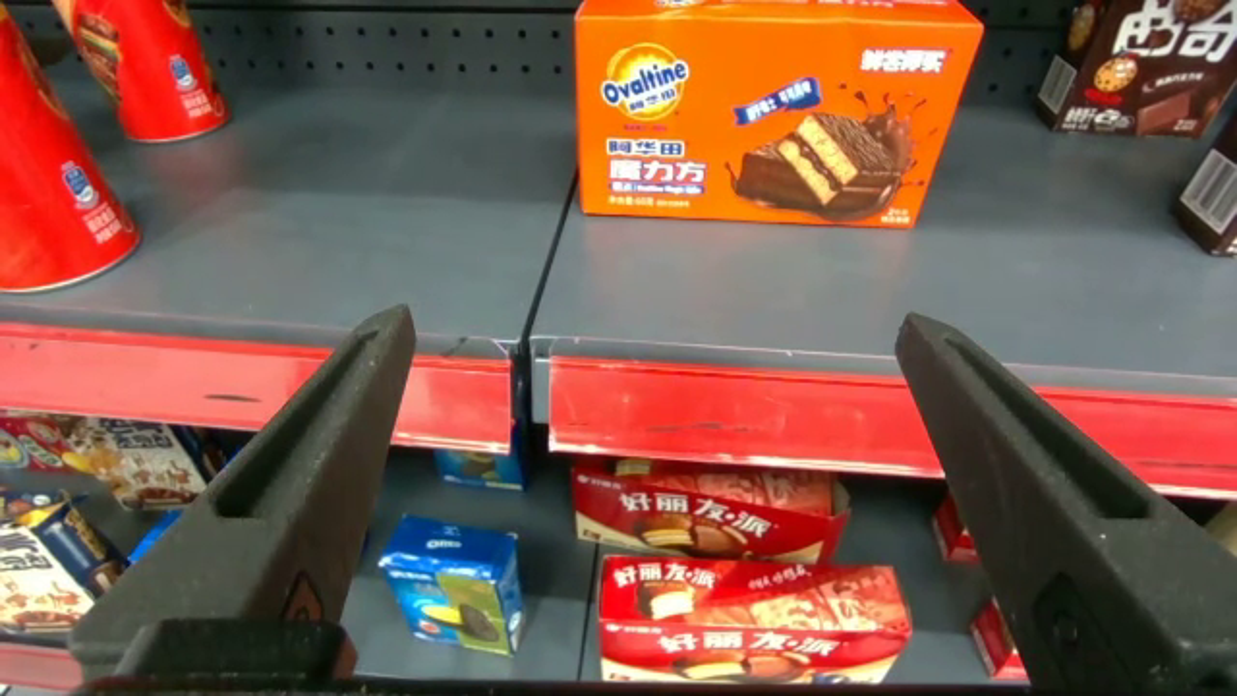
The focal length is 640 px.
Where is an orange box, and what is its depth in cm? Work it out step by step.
Location: (776, 107)
Edge pixels: (578, 114), (953, 114)
Apparent size = 953 - 578 = 375 px
Actual size ~ 16.5 cm
Distance = focal length * actual size / apparent size = 640 * 16.5 / 375 = 28.2 cm
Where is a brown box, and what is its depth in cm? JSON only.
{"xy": [1141, 70], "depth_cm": 37.4}
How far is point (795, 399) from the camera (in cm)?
24.8
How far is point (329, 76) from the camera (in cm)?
47.5
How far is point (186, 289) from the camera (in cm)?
28.9
